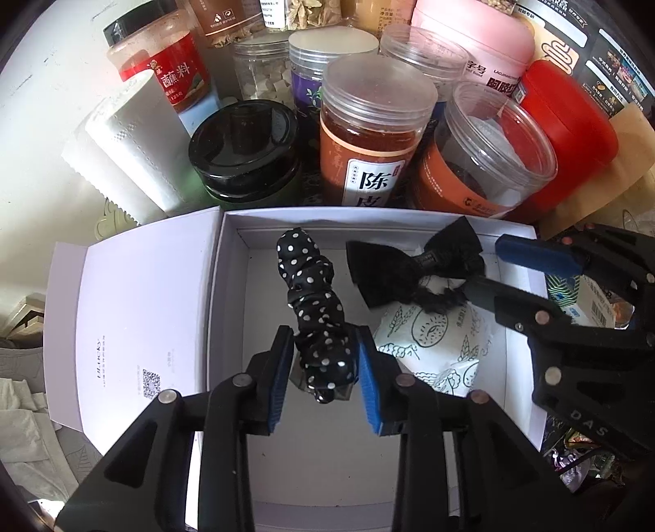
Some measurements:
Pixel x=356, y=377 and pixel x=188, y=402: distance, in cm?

7.0 centimetres.

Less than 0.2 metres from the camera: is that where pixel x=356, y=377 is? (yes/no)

Yes.

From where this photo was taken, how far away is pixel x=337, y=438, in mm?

149 millimetres.

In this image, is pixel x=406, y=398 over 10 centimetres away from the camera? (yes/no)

No.

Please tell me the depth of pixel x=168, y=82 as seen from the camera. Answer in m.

0.121 metres.

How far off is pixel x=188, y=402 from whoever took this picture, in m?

0.067 metres.

